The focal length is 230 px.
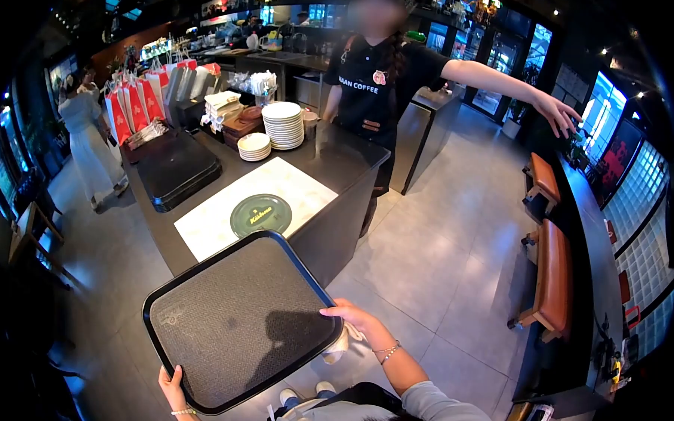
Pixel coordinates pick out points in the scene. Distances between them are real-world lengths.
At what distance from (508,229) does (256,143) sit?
2.631 meters

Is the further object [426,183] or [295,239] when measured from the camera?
[426,183]

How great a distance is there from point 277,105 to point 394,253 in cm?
133.1

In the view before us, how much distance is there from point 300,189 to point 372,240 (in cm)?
118.7

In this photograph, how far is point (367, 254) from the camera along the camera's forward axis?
1685mm

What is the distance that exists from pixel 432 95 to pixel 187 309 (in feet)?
8.454

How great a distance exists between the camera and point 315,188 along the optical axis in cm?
73.5

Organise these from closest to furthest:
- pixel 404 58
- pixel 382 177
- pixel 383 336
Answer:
pixel 383 336
pixel 404 58
pixel 382 177

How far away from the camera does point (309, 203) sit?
690mm

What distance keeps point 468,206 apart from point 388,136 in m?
1.828

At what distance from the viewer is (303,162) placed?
32.96 inches

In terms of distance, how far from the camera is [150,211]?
58.8 cm

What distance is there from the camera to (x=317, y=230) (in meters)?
0.755

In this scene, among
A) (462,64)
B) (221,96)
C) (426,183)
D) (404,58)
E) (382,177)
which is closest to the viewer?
(462,64)

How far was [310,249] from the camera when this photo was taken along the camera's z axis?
0.792m

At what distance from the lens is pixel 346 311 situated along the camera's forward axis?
41.9 centimetres

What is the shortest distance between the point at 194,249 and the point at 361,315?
0.465 m

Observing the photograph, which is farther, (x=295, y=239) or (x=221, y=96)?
(x=221, y=96)

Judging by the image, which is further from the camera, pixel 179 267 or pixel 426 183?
pixel 426 183

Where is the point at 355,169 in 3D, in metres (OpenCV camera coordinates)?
(0.066, -0.150, 0.830)

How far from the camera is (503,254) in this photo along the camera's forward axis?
1.837 meters

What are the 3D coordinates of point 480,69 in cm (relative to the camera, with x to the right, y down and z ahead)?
(38.9, -38.5, 44.3)

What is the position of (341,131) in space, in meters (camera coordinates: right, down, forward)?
(0.020, -0.377, 1.053)
